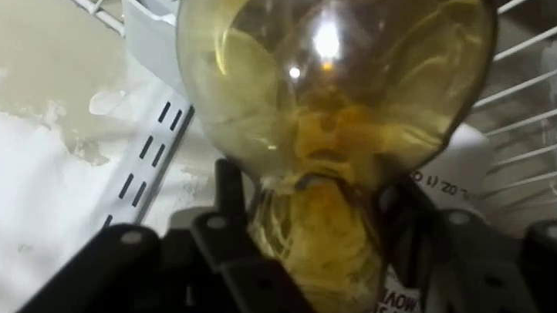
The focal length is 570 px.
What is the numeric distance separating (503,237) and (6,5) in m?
0.344

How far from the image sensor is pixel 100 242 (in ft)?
0.377

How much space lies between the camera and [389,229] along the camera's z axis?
0.507 feet

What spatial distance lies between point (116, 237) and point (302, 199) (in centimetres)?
4.7

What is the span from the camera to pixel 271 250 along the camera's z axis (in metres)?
0.144

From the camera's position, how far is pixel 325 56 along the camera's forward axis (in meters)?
0.133

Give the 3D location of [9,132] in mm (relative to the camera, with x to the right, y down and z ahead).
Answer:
(-169, -14, 338)

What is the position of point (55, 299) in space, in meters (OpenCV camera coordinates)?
(-0.039, 0.025, 0.097)

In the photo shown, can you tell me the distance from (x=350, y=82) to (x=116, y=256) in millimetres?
66

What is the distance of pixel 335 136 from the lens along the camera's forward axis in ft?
0.453

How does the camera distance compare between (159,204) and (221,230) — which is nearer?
(221,230)

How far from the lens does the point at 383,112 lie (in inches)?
5.45

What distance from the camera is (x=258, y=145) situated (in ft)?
0.468

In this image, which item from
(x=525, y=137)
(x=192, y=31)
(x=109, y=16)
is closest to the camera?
(x=192, y=31)

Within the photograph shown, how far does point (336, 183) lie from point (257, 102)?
0.090 feet

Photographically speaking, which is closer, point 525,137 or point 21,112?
point 21,112

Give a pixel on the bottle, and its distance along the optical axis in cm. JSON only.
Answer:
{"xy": [335, 35], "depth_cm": 13.2}

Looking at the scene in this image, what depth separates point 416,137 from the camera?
5.70 inches
